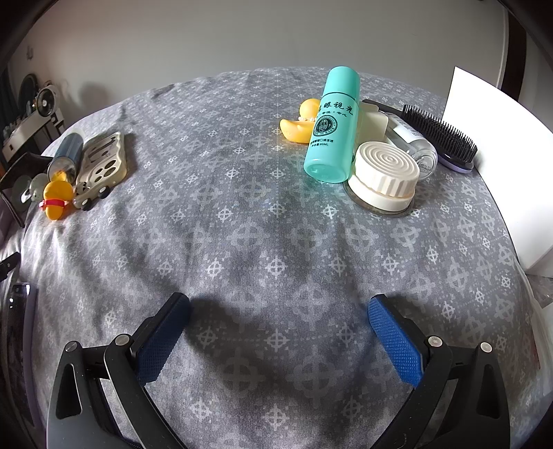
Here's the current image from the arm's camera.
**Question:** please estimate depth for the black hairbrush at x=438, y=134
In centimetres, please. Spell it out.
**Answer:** Eighteen centimetres.

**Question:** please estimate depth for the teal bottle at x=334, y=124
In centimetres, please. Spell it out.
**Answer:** Fifteen centimetres.

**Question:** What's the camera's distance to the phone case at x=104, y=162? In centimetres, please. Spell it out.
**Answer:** Twenty-one centimetres.

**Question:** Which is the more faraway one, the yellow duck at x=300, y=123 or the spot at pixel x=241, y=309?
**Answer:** The yellow duck at x=300, y=123.

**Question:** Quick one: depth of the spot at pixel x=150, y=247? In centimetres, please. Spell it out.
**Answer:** Sixteen centimetres.

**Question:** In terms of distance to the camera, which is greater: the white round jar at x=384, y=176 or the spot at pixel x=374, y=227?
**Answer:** The spot at pixel x=374, y=227.

